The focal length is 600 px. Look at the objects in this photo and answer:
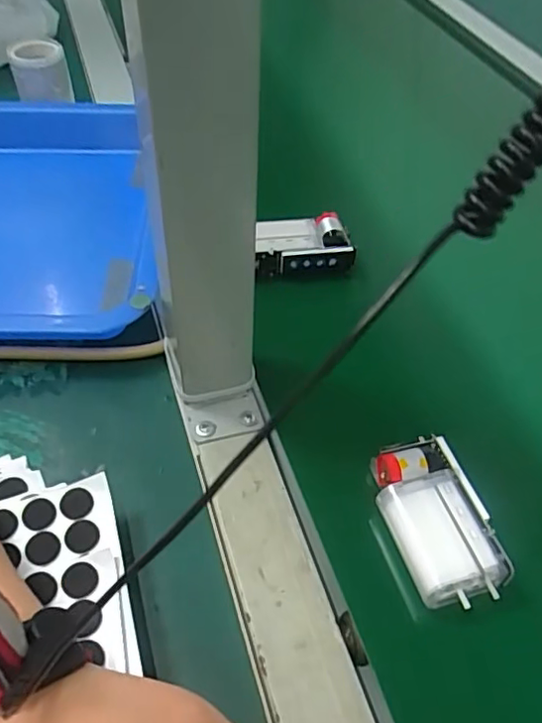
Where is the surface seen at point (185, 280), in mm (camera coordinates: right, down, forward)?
(-74, -69, 521)

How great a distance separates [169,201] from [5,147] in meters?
0.18

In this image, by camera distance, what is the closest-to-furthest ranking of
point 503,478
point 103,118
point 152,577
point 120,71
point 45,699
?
1. point 45,699
2. point 152,577
3. point 103,118
4. point 503,478
5. point 120,71

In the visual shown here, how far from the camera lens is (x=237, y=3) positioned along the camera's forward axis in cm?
20.9

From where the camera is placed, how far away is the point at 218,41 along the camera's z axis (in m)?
0.24

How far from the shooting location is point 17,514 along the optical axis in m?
0.27

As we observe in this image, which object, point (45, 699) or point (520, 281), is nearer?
point (45, 699)

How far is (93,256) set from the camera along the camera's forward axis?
1.426ft

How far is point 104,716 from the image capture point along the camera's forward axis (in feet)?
0.56

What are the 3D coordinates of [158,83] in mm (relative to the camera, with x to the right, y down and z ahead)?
(-53, -130, 290)

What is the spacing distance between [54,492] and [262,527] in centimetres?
10.0

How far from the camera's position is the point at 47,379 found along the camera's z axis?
348mm

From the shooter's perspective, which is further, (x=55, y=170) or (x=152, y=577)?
(x=55, y=170)

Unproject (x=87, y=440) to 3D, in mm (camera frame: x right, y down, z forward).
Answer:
(-99, 43, 320)

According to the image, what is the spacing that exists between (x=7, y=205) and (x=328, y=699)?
0.42 meters

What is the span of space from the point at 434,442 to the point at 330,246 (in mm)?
170

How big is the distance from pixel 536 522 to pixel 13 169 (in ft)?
2.13

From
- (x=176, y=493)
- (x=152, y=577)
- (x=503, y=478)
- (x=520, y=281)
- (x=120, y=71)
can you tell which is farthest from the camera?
(x=120, y=71)

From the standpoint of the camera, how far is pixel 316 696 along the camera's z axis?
9.31 inches

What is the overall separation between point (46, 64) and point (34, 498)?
38.3 cm

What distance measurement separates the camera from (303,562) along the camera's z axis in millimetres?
276

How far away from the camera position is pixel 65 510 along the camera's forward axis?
0.881 feet

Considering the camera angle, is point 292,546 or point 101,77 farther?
point 101,77
